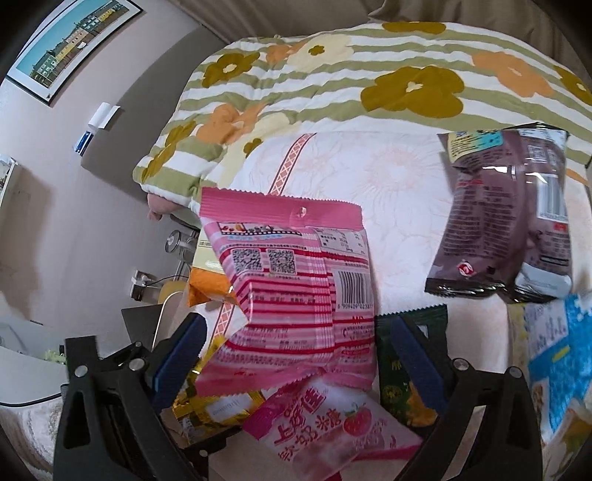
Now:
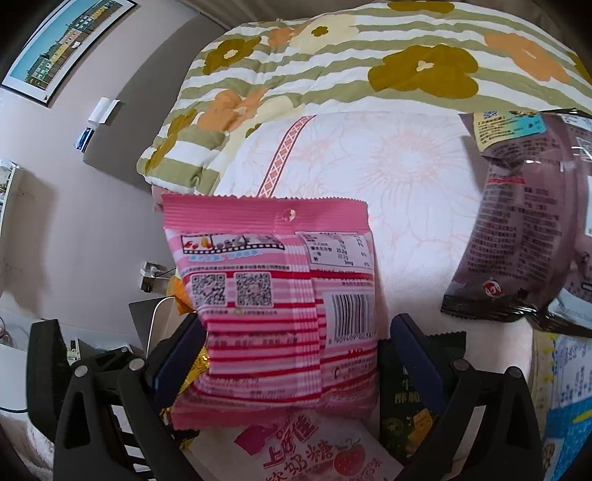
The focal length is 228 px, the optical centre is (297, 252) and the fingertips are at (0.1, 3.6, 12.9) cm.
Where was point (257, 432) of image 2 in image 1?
[265, 415]
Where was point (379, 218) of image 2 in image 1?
[371, 219]
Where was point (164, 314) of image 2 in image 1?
[171, 309]
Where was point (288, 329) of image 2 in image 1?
[308, 292]
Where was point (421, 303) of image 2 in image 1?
[408, 285]
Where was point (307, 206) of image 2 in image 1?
[314, 206]
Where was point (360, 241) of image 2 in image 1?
[356, 235]
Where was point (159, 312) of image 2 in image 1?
[167, 307]
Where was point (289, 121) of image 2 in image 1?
[292, 138]
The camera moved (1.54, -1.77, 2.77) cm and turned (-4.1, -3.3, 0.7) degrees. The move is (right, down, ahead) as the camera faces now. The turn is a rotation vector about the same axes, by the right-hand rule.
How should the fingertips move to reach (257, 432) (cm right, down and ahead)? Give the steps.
Same point in image 1: (265, 415)
Lens distortion: too large to triangulate
Depth by eye ~ 13.6 cm
Right of the camera ~ -3.1 cm
Down from the camera ~ 14.2 cm
From the fingertips = (right, down, depth) - fingertips = (-3.1, 14.2, 13.6) - (0.1, 3.6, 12.9) = (-3.2, 10.6, 0.7) cm
Between the fingers? no
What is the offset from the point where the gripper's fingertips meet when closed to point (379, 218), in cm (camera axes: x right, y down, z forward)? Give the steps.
Same point in image 1: (371, 219)
Lens distortion: small
Without the rotation = (371, 219) rotated by (4.1, 3.3, -0.7) degrees = (386, 200)
Shift in y = 200 - 218 = -18 px
Pixels from centre = 200 - 252 = -52 px
Depth = (focal length * move down - pixels from centre * move ahead) / shift = (228 * (-1.77) - (-52) * 2.77) / (-18) = (-403.56 - (-144.04)) / (-18) = -259.52 / (-18) = 14.4 cm
Right of the camera ~ 5.5 cm
Down from the camera ~ -2.3 cm
From the fingertips = (right, down, depth) - fingertips = (5.5, -2.3, 14.4) - (0.1, 3.6, 12.9) = (5.4, -5.9, 1.5) cm
Between the fingers? no
